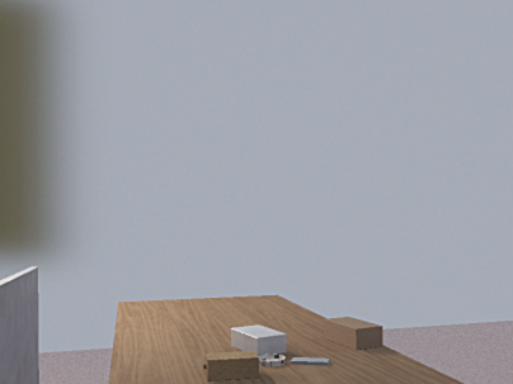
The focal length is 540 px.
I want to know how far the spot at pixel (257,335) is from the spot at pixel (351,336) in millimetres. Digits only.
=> 191
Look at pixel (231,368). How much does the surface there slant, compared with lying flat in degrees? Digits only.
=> 90
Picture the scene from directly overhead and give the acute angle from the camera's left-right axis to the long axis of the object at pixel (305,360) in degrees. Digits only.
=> 14
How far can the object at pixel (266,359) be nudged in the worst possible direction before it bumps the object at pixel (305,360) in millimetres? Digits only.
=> 12
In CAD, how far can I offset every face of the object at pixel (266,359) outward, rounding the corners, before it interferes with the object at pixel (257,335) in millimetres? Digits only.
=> 23
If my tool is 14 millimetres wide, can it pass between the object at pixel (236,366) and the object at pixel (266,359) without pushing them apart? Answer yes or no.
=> yes
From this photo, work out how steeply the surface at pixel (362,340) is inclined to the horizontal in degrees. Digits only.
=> 90
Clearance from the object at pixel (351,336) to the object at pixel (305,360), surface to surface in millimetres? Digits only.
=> 104
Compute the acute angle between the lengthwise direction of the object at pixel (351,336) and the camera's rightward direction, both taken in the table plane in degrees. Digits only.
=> 67
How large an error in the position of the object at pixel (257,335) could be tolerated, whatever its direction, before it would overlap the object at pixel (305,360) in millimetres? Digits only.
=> 56
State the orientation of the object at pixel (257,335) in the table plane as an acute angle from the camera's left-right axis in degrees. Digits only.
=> 62
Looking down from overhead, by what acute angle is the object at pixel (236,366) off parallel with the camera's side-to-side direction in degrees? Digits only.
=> 8
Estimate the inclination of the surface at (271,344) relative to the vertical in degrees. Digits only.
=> 0
